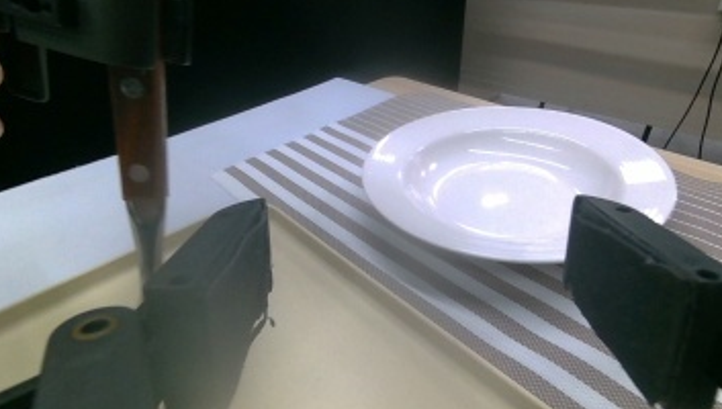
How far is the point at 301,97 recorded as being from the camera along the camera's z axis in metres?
0.571

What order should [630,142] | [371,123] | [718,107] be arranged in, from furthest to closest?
[718,107] > [371,123] > [630,142]

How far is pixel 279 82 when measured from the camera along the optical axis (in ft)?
2.859

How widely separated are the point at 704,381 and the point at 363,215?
28.1 cm

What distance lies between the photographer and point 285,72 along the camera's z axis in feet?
2.867

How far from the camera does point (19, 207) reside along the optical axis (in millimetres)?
397

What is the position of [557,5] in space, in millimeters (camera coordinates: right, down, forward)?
(617, -627, 1355)

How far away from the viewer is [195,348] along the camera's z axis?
6.7cm

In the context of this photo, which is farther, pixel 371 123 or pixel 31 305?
pixel 371 123

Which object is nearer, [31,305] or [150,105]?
[150,105]

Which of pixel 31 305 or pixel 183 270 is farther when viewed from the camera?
pixel 31 305

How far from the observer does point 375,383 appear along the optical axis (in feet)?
0.713

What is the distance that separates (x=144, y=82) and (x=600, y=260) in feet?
0.409

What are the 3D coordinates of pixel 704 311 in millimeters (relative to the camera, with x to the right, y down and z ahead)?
(50, 16, 63)

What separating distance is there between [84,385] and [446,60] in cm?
135.7

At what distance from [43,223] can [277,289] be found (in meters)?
0.229

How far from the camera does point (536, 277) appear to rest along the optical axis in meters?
0.268

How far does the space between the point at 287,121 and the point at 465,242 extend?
0.309 metres

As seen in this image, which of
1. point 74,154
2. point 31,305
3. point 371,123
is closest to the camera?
point 31,305

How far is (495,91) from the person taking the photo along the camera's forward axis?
64.77 inches

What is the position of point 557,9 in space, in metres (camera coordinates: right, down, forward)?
(0.620, -0.617, 1.360)

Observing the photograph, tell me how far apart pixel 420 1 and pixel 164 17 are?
43.50 inches

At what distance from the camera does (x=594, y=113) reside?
141.9 cm
